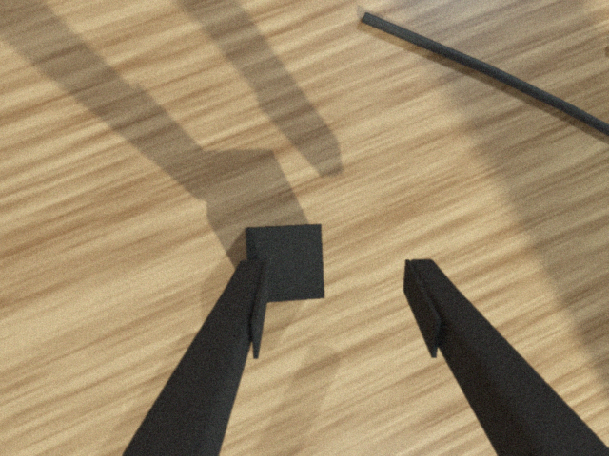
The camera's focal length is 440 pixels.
What's the range from the camera to the block @ (x=289, y=259) in cm? Answer in a sentence.
Answer: It's about 16.0 cm away.
What depth does the camera see point (x=155, y=168) at in cm? Answer in a sentence.
Answer: It's 18.0 cm away.
Straight-line distance, the block @ (x=289, y=259) to point (x=404, y=136) in cm? Answer in a sentence.
Answer: I'd say 8.0 cm.
